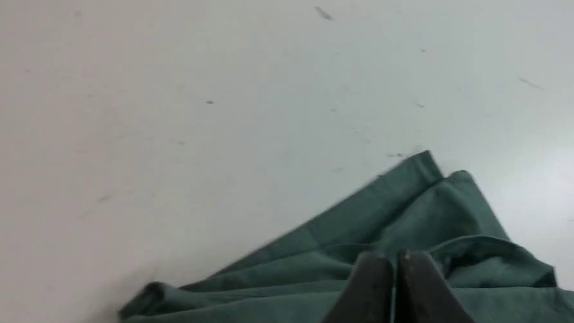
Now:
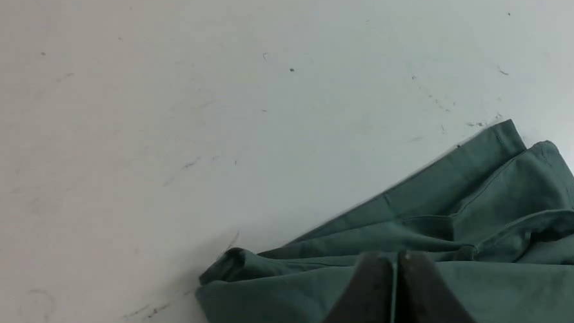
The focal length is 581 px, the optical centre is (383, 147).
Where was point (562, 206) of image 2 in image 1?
[478, 232]
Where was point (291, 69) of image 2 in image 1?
[214, 102]
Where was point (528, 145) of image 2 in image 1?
[446, 174]
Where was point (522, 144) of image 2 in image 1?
[440, 173]
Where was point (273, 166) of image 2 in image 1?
[194, 199]
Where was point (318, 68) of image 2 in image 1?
[241, 101]
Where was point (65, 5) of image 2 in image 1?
out of view
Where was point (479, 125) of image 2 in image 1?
[399, 155]
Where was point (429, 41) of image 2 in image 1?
[352, 75]
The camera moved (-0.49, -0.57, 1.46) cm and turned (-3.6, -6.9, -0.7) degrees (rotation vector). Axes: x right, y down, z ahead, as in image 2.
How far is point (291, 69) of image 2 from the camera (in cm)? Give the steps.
In image 1: (214, 102)
Lens distortion: small
With the camera's turn undone = (214, 102) rotated by (3.6, 6.9, 0.7) degrees = (288, 65)
Shift in y = 65 - 69 = -4 px, too small to triangulate
Depth by eye ≈ 50.0 cm
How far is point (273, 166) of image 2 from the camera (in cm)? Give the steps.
In image 1: (194, 199)
Lens distortion: small
With the camera's turn undone = (194, 199) rotated by (3.6, 6.9, 0.7) degrees = (269, 159)
Shift in y = 159 - 166 = -7 px, too small to triangulate
Depth by eye ≈ 46.2 cm
